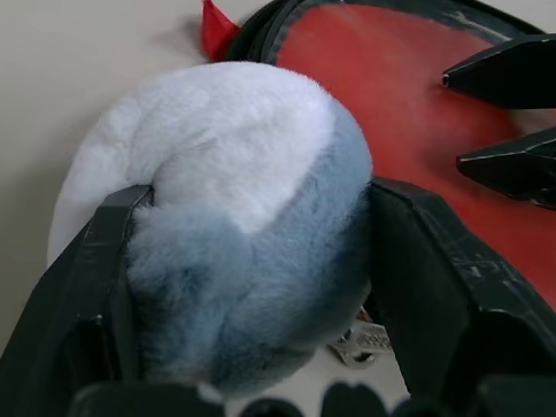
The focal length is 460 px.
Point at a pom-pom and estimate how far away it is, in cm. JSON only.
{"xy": [232, 211], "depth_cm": 7.7}
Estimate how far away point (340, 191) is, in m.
0.09
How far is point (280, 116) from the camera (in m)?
0.09
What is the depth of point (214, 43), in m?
0.17
